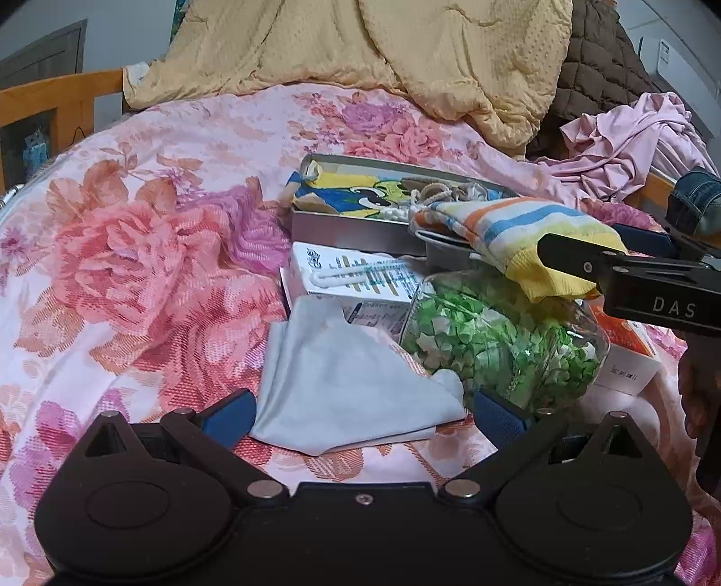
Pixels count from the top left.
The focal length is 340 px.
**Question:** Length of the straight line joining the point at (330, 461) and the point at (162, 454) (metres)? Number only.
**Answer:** 0.082

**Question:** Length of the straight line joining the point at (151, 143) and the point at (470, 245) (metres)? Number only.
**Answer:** 0.351

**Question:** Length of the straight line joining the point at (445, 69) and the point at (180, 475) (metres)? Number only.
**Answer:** 1.007

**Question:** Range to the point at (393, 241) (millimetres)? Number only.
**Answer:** 326

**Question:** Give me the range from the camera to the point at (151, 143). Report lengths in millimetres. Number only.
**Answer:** 288

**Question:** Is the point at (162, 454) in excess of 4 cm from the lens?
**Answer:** yes

